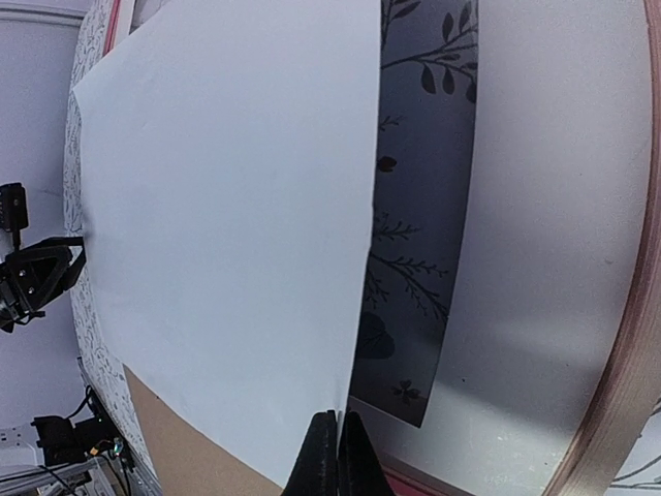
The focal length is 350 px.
**Question:** How far does pixel (82, 412) lie from the point of view of this shot? Round it. Say it as you would aloud.
**Answer:** fifty-four centimetres

**Question:** If I drew a straight line from pixel (402, 160) to pixel (397, 258), how long would it be? Round it. Say it as you would aloud.
**Answer:** three centimetres

**Question:** camera to pixel (452, 206) distance pls
Round it. Say it as you would aloud.
**Answer:** ten centimetres

**Question:** Not the pixel distance, the real one: how far is pixel (287, 291) from pixel (494, 272)? Round it. Say it as you would aloud.
**Answer:** eight centimetres

